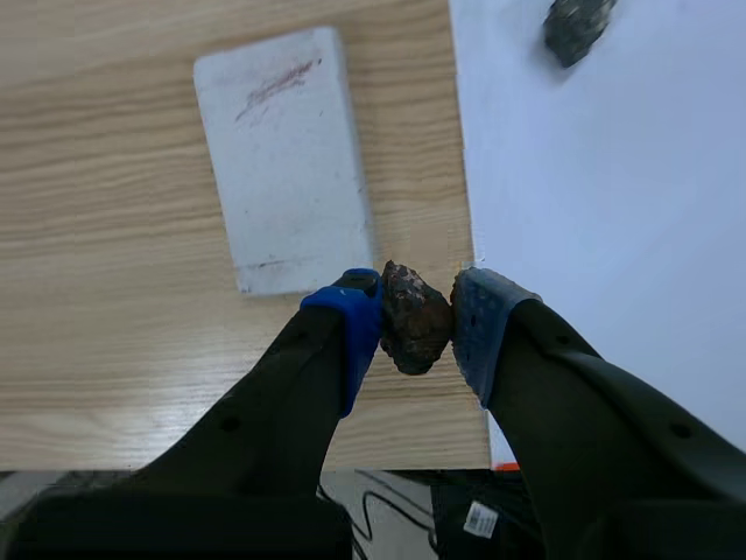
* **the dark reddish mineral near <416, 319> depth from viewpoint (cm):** 13.5
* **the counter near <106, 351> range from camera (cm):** 23.6
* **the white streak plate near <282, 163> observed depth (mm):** 185
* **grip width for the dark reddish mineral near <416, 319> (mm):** 21
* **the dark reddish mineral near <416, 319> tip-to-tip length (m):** 0.032
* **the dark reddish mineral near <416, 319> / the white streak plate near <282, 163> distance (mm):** 92
